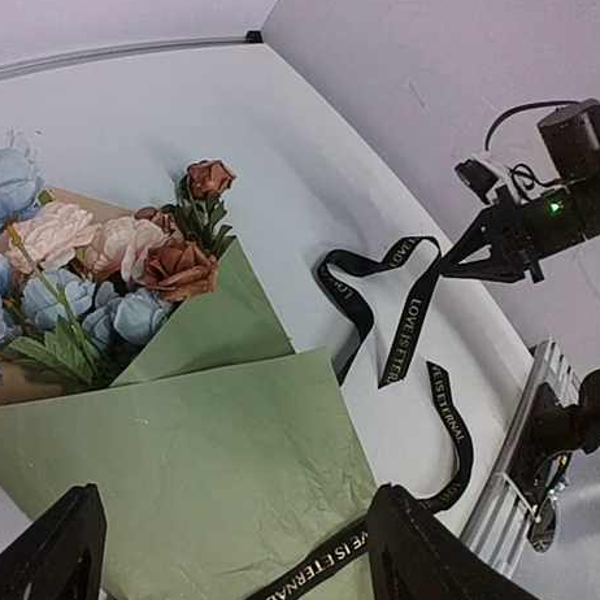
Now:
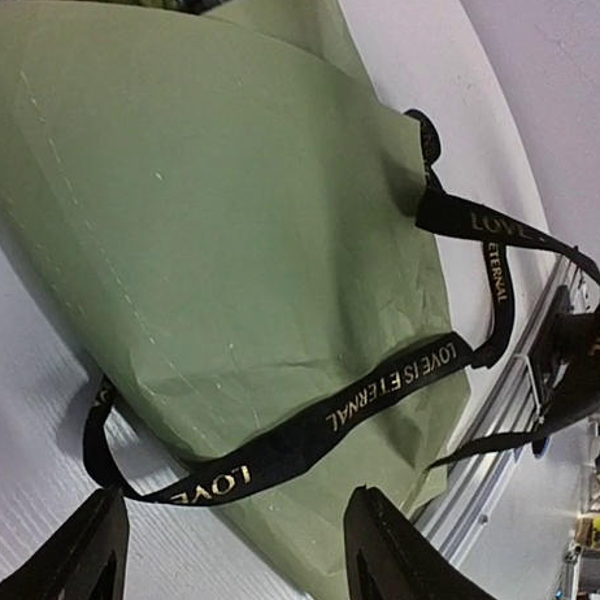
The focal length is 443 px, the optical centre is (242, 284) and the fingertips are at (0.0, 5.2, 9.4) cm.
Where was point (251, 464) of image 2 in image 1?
out of view
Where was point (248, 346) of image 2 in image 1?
[197, 567]
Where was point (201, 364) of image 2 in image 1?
[167, 584]
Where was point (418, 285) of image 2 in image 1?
[344, 480]
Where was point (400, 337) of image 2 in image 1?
[329, 527]
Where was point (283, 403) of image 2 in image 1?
[233, 596]
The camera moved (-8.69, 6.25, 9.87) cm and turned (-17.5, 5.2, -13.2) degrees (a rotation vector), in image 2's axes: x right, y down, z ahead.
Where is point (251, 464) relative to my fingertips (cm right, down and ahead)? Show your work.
Match in image 1: out of view, so can't triangulate
Estimated depth ≈ 17.4 cm
Right of the camera ≈ 0.4 cm
Down from the camera ≈ 7.5 cm
Offset = (right, down, depth) - fingertips = (0.4, 7.5, 17.4) - (0.0, 5.2, 9.4) = (0.4, 2.3, 8.0) cm
Is that point where the fingertips would close? no
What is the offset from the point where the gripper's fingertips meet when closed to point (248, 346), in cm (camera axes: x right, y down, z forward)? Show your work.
Match in image 1: (197, 567)
Lens distortion: too large to triangulate
Estimated depth ≈ 17.9 cm
Right of the camera = (x - centre x) * depth / focal length = (248 - 242) * 17.9 / 443 = 0.2 cm
Down from the camera = (y - centre y) * depth / focal length = (346 - 284) * 17.9 / 443 = 2.5 cm
Offset = (right, down, depth) - fingertips = (0.2, 2.5, 17.9) - (0.0, 5.2, 9.4) = (0.2, -2.7, 8.5) cm
Is that point where the fingertips would close? no
